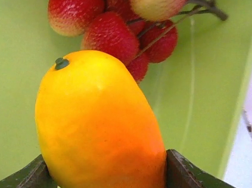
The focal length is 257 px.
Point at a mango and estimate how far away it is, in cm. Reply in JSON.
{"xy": [97, 130], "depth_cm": 10.2}
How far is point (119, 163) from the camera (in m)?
0.110
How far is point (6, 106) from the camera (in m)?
0.183
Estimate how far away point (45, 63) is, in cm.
19.4
